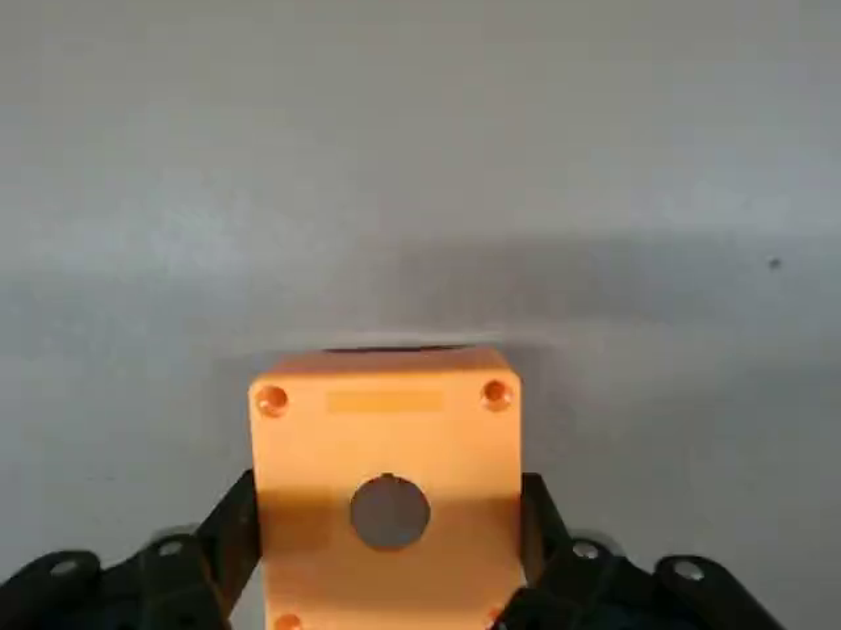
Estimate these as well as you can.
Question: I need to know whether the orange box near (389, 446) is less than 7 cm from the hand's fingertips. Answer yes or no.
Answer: Yes.

